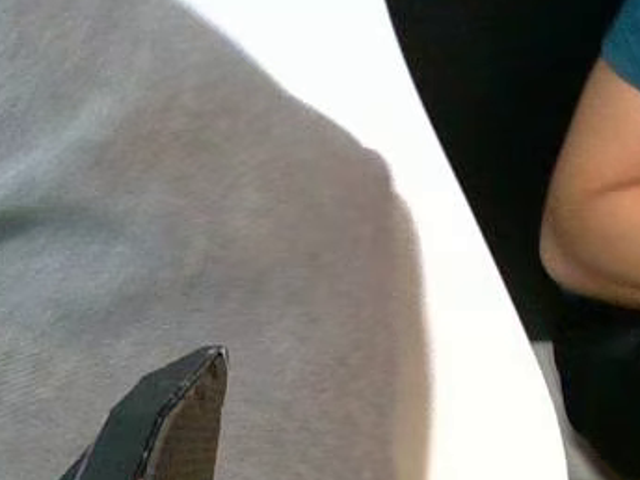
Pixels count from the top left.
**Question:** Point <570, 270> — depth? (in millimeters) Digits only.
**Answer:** 484

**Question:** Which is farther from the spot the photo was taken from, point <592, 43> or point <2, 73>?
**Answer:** point <592, 43>

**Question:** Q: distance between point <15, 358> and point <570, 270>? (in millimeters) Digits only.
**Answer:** 396

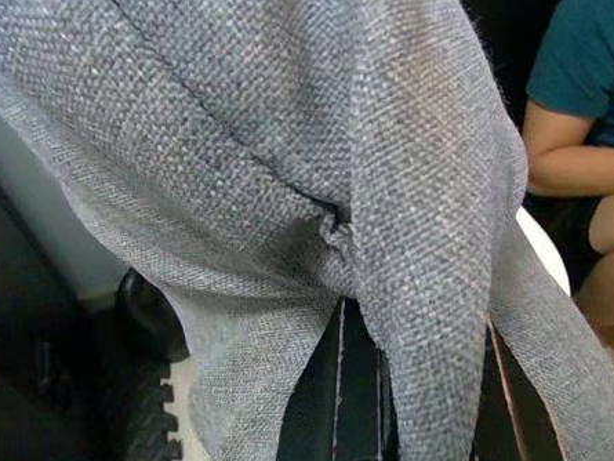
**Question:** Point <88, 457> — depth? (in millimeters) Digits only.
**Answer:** 840

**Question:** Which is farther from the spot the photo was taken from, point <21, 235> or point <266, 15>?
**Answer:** point <21, 235>

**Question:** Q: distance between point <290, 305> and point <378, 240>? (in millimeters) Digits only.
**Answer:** 50

